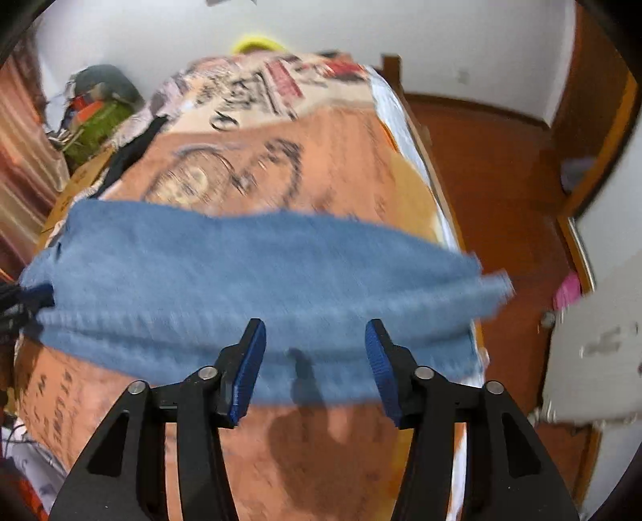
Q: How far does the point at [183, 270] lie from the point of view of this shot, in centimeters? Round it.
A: roughly 20 centimeters
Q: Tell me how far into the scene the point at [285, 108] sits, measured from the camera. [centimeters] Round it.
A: roughly 35 centimeters
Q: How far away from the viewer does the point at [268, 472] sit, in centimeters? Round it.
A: roughly 12 centimeters
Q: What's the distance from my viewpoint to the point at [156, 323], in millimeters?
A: roughly 159 millimeters
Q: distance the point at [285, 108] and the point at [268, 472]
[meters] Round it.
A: roughly 0.46 meters
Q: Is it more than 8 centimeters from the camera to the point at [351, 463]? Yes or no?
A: yes
